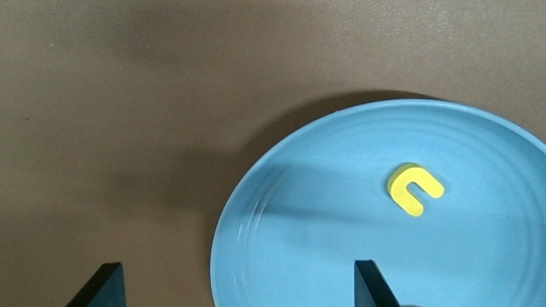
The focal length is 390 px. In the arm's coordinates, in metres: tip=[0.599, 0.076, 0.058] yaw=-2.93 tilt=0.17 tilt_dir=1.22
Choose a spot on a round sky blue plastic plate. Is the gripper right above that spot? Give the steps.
Round sky blue plastic plate: at (401, 233)
Going straight down, the gripper lands at: (253, 210)
Error right in the picture ≈ 0.082 m
Error up in the picture ≈ -0.017 m
Picture right, in the arm's axes = (cos(yaw), sin(yaw)) = (cos(-2.93), sin(-2.93)) = (-0.978, -0.210)
Picture up, in the arm's axes = (-sin(yaw), cos(yaw)) = (0.210, -0.978)
Move = error right × picture right + error up × picture up = 0.082 × (-0.978, -0.210) + (-0.017) × (0.210, -0.978) = (-0.084, -0.001) m
Target = tip + move = (0.599, 0.076) + (-0.084, -0.001) = (0.515, 0.075) m
Length of the move = √((-0.084)² + (-0.001)²) = 0.084 m
Lined up (within 0.02 m)? 0.084 ≥ 0.02, so no
